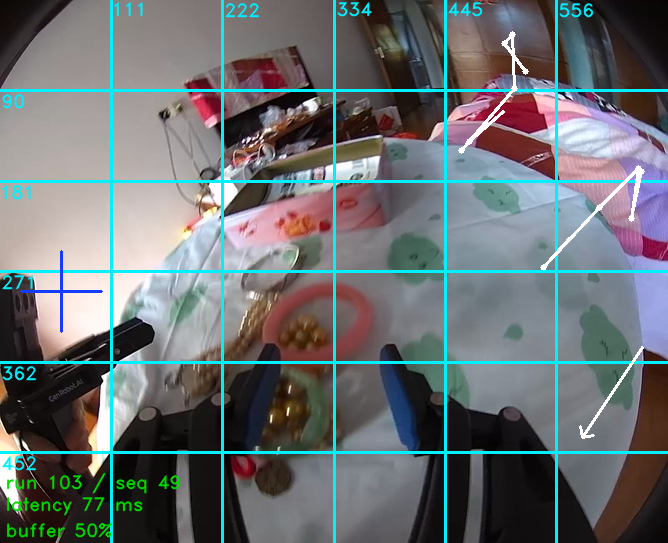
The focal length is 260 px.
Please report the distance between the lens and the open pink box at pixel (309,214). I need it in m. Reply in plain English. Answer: Relative to the camera, the open pink box at pixel (309,214) sits at a depth of 0.248m.
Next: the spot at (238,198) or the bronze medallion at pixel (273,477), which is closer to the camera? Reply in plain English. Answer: Between the bronze medallion at pixel (273,477) and the spot at (238,198), the nearer to the camera turns out to be the bronze medallion at pixel (273,477).
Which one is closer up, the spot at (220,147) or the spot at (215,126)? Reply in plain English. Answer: Of the spot at (220,147) and the spot at (215,126), the camera is closer to the spot at (215,126).
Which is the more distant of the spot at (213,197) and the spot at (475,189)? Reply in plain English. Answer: Ranking the spot at (213,197) and the spot at (475,189) by depth, the farther comes out as the spot at (213,197).
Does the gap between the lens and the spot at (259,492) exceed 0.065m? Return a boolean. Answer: True
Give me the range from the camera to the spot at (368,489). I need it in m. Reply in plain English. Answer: The picture puts the spot at (368,489) at a depth of 0.096m.
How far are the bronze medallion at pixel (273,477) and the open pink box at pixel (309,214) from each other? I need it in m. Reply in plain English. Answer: The 3D distance between the bronze medallion at pixel (273,477) and the open pink box at pixel (309,214) comes to 0.225m.
